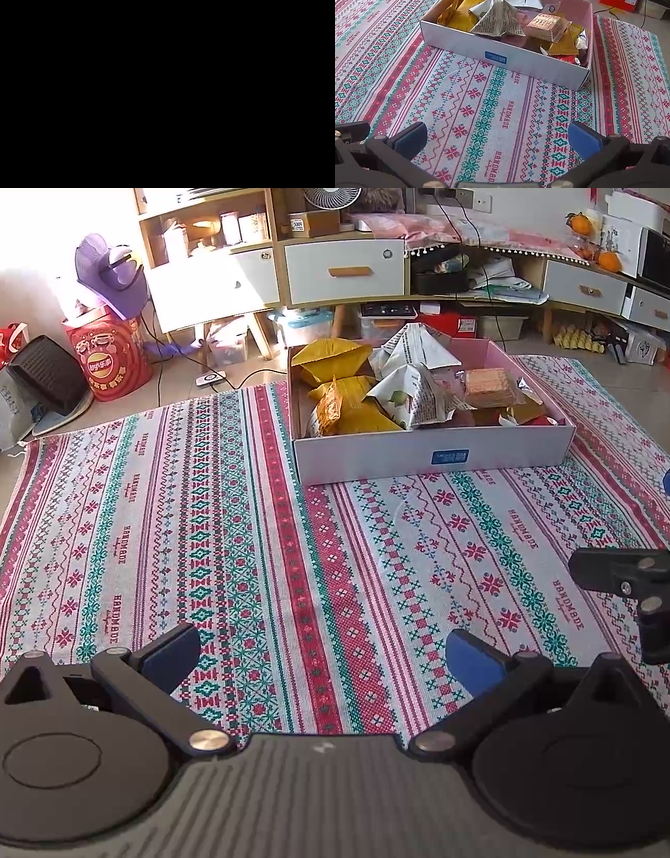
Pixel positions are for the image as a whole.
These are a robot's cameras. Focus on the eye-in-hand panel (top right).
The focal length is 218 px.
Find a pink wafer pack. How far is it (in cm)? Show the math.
Location: (545, 25)
Edges: (529, 22), (564, 31)
Size in pixels = √((564 - 529)² + (31 - 22)²) = 36 px
Physical size ≈ 5.0 cm
Depth = focal length · physical size / size in pixels = 218 · 5.0 / 36 = 30.3 cm
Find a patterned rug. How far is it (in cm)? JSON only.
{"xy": [499, 108], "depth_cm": 27.0}
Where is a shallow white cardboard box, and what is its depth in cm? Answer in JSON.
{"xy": [464, 44], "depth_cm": 30.8}
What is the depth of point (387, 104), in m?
0.268
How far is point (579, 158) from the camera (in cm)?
22.6
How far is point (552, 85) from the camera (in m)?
0.301
